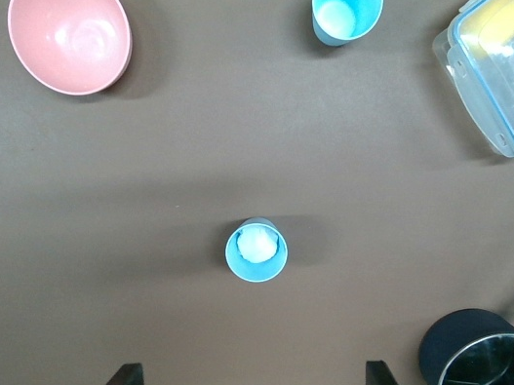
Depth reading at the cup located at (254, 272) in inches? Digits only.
19.7

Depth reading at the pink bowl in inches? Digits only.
18.2

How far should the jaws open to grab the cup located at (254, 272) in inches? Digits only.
3.2

